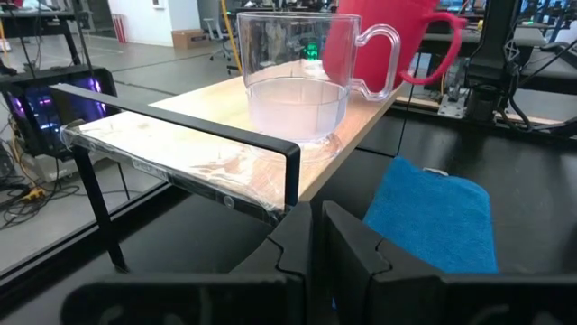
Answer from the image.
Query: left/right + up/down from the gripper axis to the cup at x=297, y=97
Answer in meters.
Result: left: 0.006 meters; up: 0.035 meters
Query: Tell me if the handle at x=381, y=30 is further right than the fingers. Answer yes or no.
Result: yes
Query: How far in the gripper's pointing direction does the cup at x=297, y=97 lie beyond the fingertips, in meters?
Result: ~0.070 meters
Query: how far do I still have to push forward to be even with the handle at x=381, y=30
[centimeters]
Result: ~9.0 centimeters
